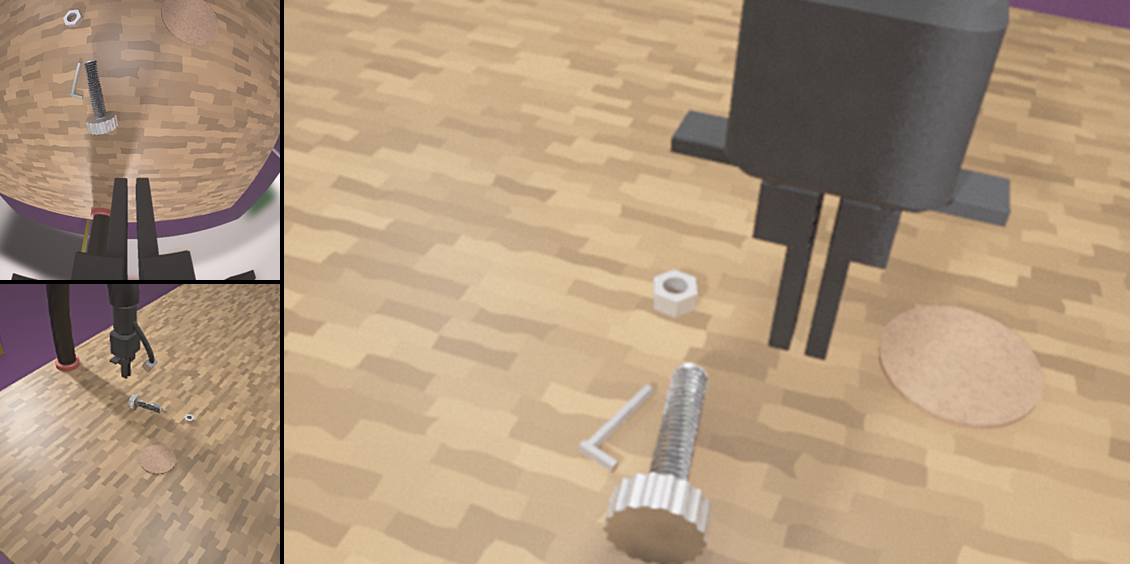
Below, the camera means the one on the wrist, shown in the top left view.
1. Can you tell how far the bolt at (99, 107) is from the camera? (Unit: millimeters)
Its depth is about 171 millimeters.
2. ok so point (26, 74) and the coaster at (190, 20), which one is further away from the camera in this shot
Point (26, 74).
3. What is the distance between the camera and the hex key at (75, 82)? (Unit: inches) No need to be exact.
Its depth is about 7 inches.
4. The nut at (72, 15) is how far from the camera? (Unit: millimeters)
Approximately 111 millimeters.
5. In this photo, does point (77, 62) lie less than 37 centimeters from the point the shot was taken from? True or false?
True
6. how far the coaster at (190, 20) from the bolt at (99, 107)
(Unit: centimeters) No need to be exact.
Around 20 centimeters, point to point.
